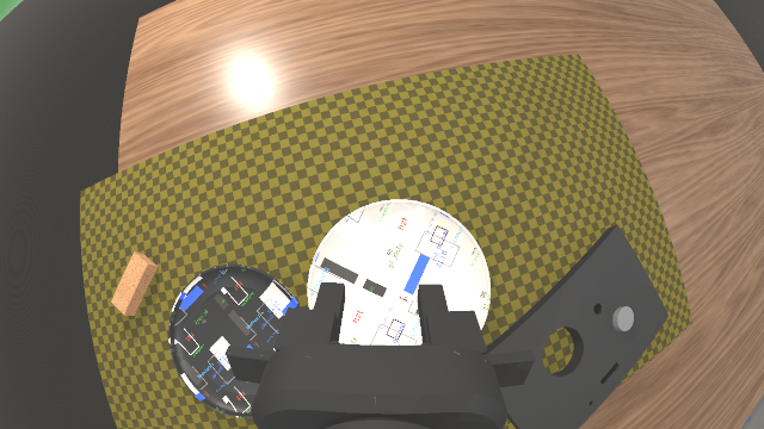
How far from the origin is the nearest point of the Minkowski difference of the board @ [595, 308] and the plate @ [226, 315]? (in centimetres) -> 13 cm
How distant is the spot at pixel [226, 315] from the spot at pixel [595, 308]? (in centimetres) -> 35 cm
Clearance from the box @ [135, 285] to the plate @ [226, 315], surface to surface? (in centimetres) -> 5 cm
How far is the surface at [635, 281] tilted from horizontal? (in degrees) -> 0°
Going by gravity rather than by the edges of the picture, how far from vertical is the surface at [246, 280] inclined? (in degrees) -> 69°
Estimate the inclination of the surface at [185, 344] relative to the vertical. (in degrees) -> 68°
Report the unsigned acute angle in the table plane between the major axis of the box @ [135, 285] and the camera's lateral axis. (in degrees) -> 62°
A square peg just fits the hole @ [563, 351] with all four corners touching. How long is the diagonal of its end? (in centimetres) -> 5 cm
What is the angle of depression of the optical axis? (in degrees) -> 74°
